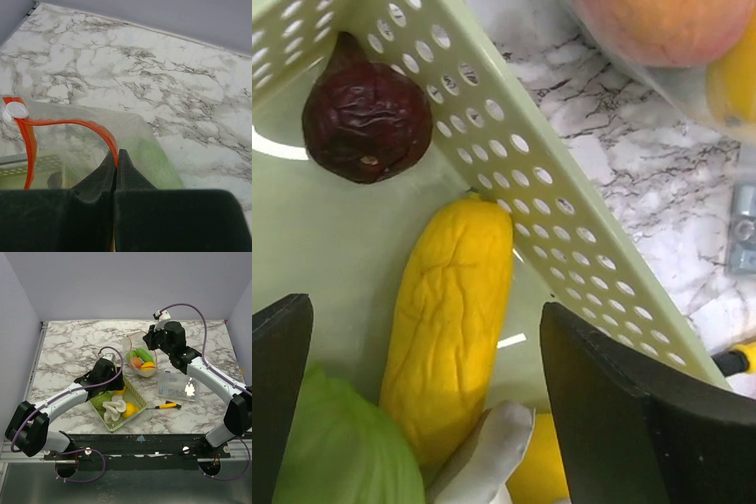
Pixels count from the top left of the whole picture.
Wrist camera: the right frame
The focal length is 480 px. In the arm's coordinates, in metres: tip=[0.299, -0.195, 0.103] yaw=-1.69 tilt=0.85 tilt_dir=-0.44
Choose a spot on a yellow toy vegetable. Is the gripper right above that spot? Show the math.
Yellow toy vegetable: pixel (451, 311)
Spot straight below the gripper: (369, 280)
Error right in the image ≈ 0.026 m
Error up in the image ≈ -0.009 m
Image right, in the arm's axes = (cos(yaw), sin(yaw)) = (cos(-1.69), sin(-1.69)) = (-0.119, -0.993)
Image up, in the arm's axes = (-sin(yaw), cos(yaw)) = (0.993, -0.119)
Move = error right * image right + error up * image up = 0.026 * (-0.119, -0.993) + (-0.009) * (0.993, -0.119) = (-0.012, -0.025) m
Target = tip + move = (0.299, -0.195) + (-0.012, -0.025) = (0.287, -0.220) m
Length of the move = sqrt((-0.012)^2 + (-0.025)^2) = 0.028 m
Lined up (within 0.02 m)? 0.028 >= 0.02, so no
